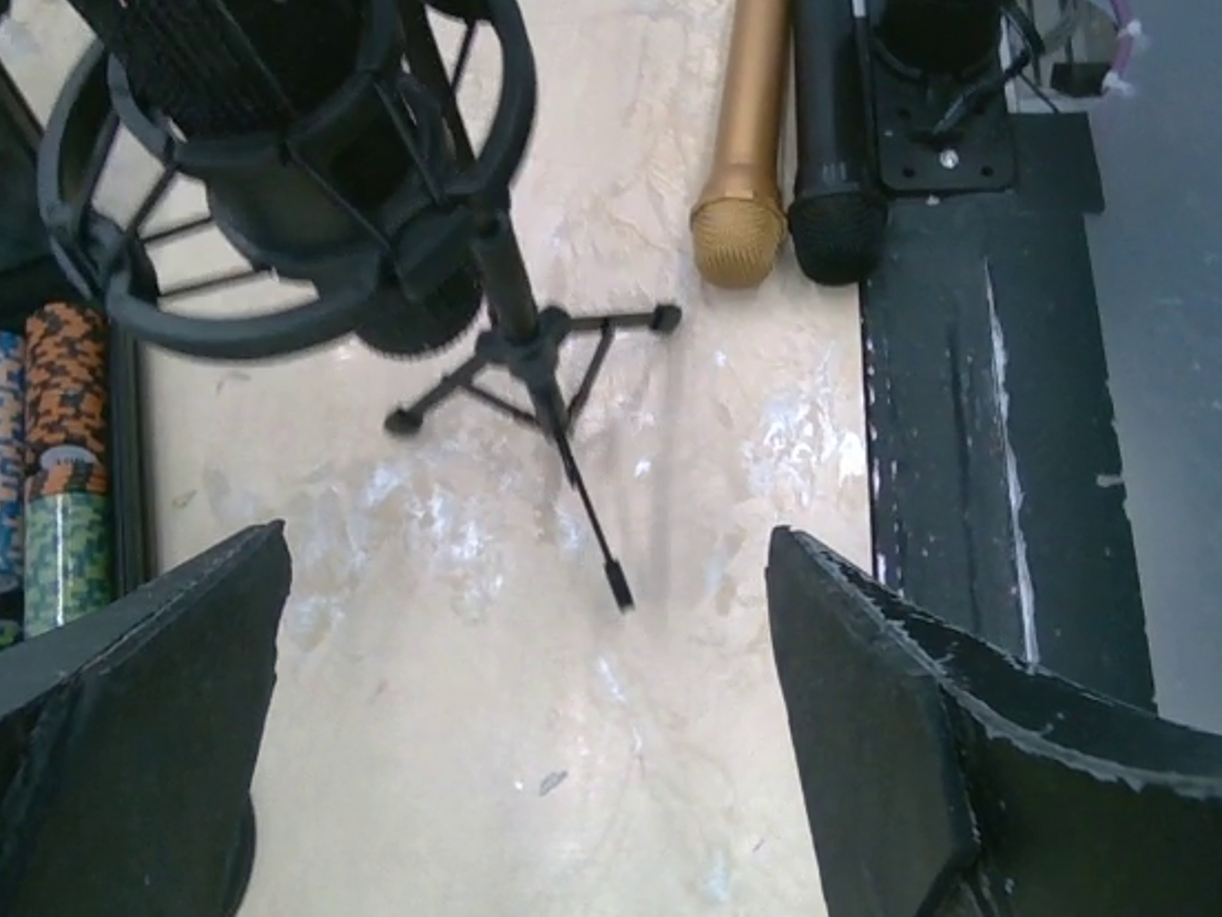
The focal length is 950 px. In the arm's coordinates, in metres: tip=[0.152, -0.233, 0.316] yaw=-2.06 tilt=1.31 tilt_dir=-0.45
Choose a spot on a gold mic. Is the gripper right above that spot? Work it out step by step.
Gold mic: pixel (740, 207)
Going straight down, the gripper lands at: (657, 754)
Offset right in the picture ≈ 0.055 m
Offset up in the picture ≈ 0.249 m
Picture right, in the arm's axes = (cos(yaw), sin(yaw)) = (cos(-2.06), sin(-2.06)) = (-0.470, -0.883)
Picture up, in the arm's axes = (-sin(yaw), cos(yaw)) = (0.883, -0.470)
Move = offset right × picture right + offset up × picture up = 0.055 × (-0.470, -0.883) + 0.249 × (0.883, -0.470) = (0.194, -0.166) m
Goal = tip + move = (0.152, -0.233) + (0.194, -0.166) = (0.346, -0.399) m
Distance to move = √(0.194² + (-0.166)²) = 0.255 m
Lined up (within 0.02 m)? 0.255 ≥ 0.02, so no
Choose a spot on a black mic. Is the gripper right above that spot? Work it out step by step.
Black mic: pixel (840, 209)
Going straight down, the gripper lands at: (657, 754)
Offset right in the picture ≈ 0.104 m
Offset up in the picture ≈ 0.243 m
Picture right, in the arm's axes = (cos(yaw), sin(yaw)) = (cos(-2.06), sin(-2.06)) = (-0.470, -0.883)
Picture up, in the arm's axes = (-sin(yaw), cos(yaw)) = (0.883, -0.470)
Move = offset right × picture right + offset up × picture up = 0.104 × (-0.470, -0.883) + 0.243 × (0.883, -0.470) = (0.166, -0.206) m
Goal = tip + move = (0.152, -0.233) + (0.166, -0.206) = (0.318, -0.439) m
Distance to move = √(0.166² + (-0.206)²) = 0.265 m
Lined up (within 0.02 m)? 0.265 ≥ 0.02, so no
